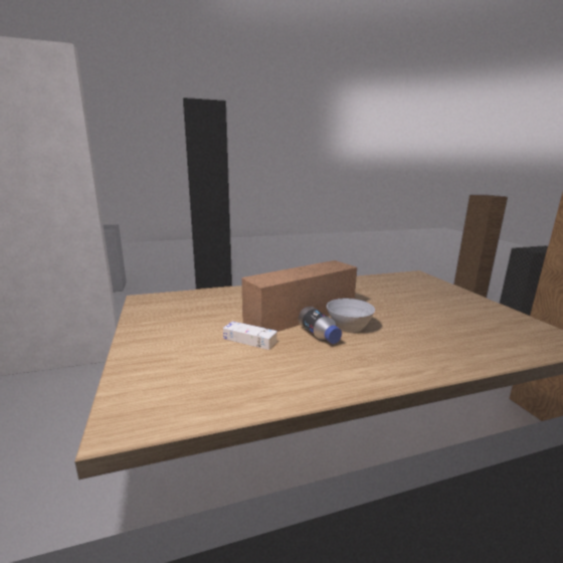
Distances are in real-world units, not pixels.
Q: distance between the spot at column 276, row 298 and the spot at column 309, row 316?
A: 70 millimetres
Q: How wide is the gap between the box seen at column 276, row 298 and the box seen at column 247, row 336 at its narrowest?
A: 6 millimetres
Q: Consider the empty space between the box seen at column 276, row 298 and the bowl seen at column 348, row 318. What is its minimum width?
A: 13 millimetres
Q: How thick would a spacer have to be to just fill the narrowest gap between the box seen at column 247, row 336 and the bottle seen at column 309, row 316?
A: 63 millimetres
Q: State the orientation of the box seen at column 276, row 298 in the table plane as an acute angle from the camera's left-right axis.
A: 35°
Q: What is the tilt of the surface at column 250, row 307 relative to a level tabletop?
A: 90°
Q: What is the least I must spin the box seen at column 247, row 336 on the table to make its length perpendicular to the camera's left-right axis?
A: 65°
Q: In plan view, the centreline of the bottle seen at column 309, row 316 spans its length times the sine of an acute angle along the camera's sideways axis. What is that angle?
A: 28°
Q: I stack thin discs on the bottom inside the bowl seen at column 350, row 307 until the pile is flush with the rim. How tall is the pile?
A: 34 millimetres
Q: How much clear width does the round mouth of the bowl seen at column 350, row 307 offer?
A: 92 millimetres
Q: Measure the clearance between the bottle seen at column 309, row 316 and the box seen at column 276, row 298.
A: 11 millimetres
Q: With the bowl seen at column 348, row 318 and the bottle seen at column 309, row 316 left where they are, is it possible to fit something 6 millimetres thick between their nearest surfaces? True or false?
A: True
